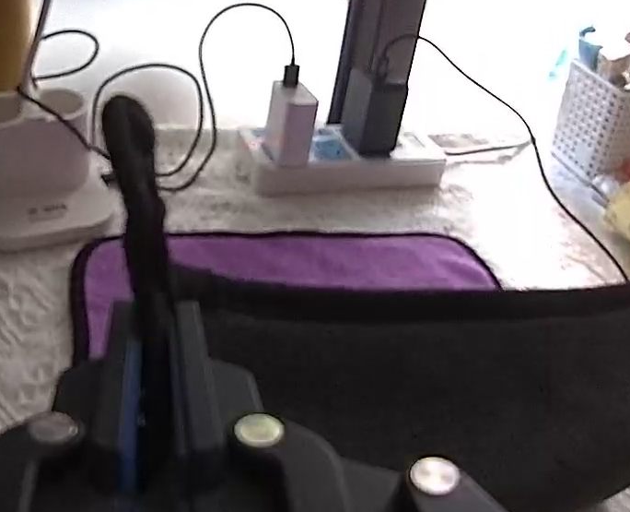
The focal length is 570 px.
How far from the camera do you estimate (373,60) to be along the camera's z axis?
628mm

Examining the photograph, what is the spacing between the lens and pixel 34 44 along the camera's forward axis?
0.328 metres

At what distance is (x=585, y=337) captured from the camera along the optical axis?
0.204m

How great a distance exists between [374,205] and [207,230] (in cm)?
15.1

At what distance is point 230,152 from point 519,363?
1.189ft

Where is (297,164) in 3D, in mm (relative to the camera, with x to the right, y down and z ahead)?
(-13, -73, 451)

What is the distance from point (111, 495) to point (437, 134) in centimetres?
59.2

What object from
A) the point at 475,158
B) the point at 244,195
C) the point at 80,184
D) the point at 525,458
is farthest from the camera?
the point at 475,158

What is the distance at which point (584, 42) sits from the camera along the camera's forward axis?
0.551m

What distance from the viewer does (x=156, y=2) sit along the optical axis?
1.779ft

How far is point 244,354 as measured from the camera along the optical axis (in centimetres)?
16.6

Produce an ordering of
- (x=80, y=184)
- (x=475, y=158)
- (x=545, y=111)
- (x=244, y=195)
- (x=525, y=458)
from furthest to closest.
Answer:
(x=545, y=111)
(x=475, y=158)
(x=244, y=195)
(x=80, y=184)
(x=525, y=458)

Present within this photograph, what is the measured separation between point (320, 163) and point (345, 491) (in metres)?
0.406

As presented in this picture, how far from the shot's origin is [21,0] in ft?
1.186

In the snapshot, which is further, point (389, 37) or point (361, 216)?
point (389, 37)

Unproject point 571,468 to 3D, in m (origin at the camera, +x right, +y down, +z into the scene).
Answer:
(0.089, 0.070, 0.165)

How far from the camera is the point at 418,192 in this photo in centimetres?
50.8

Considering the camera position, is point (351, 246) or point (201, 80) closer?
point (351, 246)

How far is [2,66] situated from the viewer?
1.274 feet

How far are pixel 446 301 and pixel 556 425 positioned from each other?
61 millimetres

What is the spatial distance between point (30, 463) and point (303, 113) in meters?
0.384

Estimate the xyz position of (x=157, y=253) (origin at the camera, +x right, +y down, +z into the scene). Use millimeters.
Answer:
(-31, 0, 109)

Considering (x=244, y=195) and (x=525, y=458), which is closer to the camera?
(x=525, y=458)
